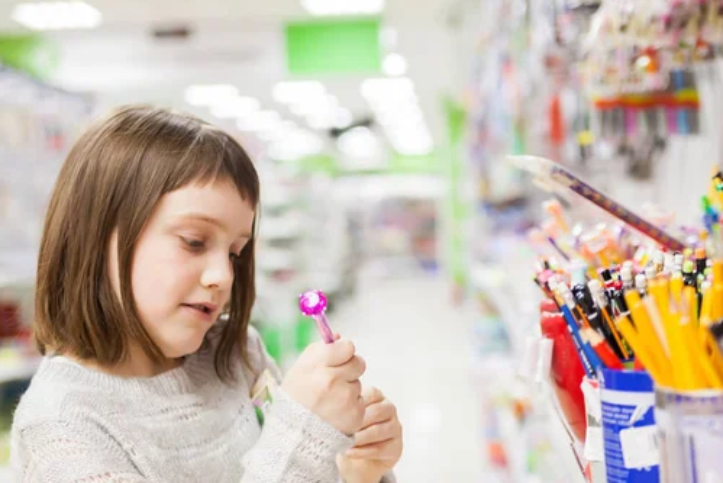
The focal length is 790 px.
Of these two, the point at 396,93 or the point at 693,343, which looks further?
the point at 396,93

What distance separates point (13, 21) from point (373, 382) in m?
4.44

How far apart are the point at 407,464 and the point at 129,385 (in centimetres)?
367

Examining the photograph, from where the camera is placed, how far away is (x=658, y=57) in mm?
1676

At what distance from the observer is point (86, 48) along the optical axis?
739 cm

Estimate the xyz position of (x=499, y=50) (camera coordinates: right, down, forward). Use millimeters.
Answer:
(617, -857, 3538)

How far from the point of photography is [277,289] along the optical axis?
25.8 feet

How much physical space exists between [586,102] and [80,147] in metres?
1.51

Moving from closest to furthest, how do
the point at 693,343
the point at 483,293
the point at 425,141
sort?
1. the point at 693,343
2. the point at 483,293
3. the point at 425,141

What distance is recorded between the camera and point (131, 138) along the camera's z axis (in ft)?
3.35

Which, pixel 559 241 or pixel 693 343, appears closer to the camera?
pixel 693 343

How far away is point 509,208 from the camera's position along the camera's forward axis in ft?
12.7

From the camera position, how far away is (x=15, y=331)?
4.31 metres

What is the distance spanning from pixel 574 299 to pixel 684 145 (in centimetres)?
125

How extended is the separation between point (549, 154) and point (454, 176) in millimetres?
9267

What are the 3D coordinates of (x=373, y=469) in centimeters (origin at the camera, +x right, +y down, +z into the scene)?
(2, 32, 111)

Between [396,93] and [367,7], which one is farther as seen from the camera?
[396,93]

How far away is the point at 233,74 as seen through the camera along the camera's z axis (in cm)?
740

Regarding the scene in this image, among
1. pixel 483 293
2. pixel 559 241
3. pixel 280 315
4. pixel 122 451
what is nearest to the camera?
pixel 122 451

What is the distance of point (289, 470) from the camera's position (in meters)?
0.83

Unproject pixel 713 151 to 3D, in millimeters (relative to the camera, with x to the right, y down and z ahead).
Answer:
(778, -198, 1739)

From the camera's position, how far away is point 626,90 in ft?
6.16

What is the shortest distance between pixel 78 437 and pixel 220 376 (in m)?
0.29
